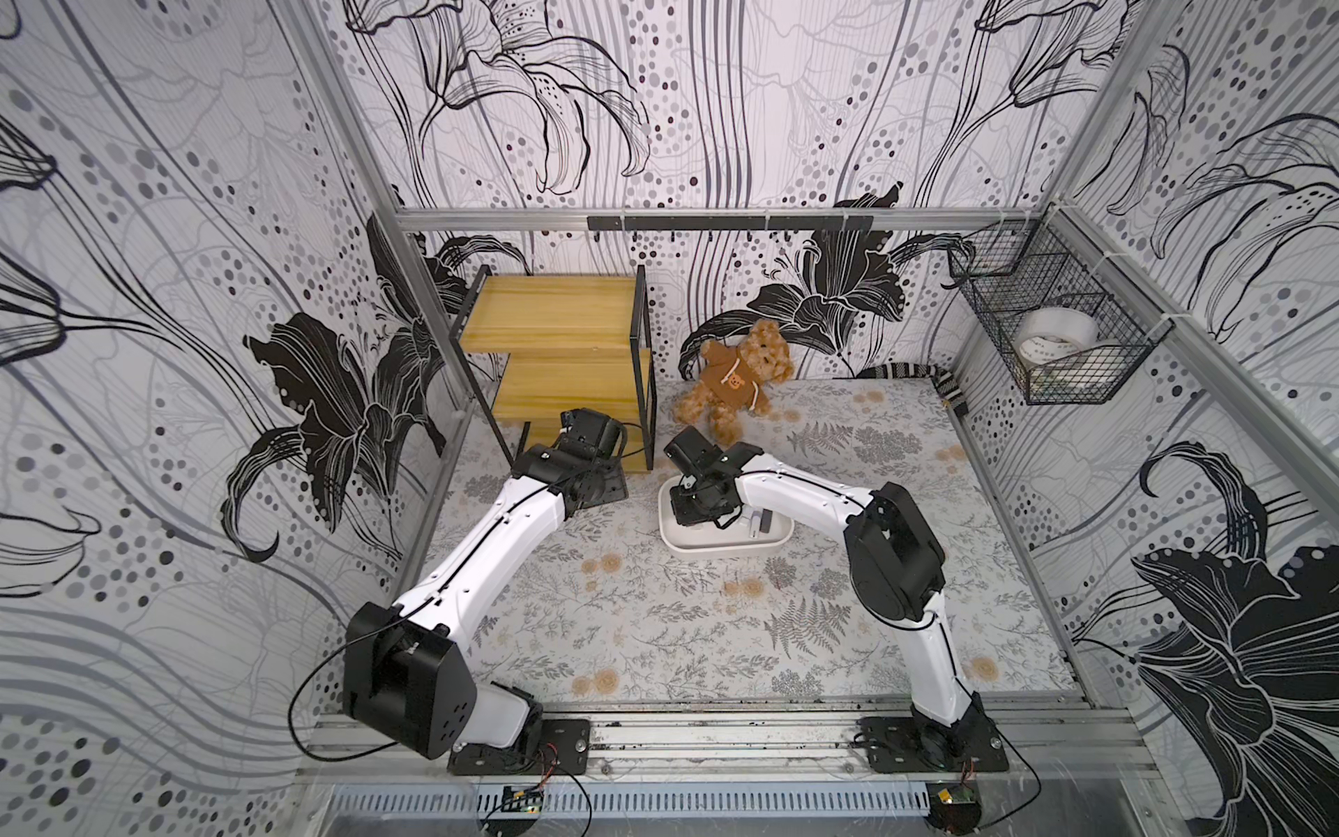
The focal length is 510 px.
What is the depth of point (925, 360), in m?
1.232
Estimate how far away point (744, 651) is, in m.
0.844
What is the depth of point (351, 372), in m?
0.843
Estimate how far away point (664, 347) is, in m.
1.202
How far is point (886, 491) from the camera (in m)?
0.570
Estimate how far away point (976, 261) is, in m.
1.041
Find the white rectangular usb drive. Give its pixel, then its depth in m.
(761, 609), 0.885 m
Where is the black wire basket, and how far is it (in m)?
(1043, 289), 0.917 m
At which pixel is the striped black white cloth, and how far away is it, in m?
(946, 383), 1.231 m
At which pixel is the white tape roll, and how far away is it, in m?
(1048, 332), 0.729 m
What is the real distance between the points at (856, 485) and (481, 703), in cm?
78.4
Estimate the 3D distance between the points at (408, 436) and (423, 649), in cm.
73.4
